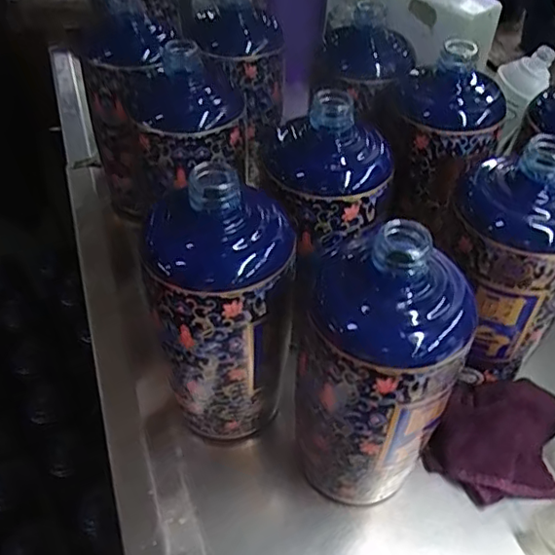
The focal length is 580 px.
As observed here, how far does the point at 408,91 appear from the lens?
16.35 inches

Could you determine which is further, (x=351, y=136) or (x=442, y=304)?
(x=351, y=136)

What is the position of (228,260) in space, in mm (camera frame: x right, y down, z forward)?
(-25, -9, 294)

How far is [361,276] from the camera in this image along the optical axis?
0.276 metres

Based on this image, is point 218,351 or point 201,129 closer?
point 218,351

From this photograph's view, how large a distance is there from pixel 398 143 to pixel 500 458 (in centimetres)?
22.2

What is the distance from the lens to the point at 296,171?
13.94 inches

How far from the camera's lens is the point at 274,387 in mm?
363

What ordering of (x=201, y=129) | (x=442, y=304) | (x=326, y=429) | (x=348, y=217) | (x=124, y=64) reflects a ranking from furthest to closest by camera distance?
(x=124, y=64) → (x=201, y=129) → (x=348, y=217) → (x=326, y=429) → (x=442, y=304)

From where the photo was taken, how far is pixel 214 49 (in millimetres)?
480

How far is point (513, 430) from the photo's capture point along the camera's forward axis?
37.0 cm

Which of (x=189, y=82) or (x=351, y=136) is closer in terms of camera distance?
(x=351, y=136)

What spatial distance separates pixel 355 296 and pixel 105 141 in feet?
1.000

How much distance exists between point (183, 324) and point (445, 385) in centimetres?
13.3

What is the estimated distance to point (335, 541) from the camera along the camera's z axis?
0.350 metres

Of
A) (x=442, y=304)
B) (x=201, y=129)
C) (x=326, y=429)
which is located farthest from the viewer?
(x=201, y=129)

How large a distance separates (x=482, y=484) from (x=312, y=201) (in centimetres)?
20.4

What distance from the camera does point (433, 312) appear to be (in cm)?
26.6

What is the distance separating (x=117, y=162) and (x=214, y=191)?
25.2 cm

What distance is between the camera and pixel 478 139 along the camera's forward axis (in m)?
0.397

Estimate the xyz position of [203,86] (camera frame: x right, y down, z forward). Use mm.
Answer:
(-50, -129, 392)

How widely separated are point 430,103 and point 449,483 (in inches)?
10.14

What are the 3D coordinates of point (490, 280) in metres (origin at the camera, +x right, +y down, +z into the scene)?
(0.122, 0.002, 0.334)
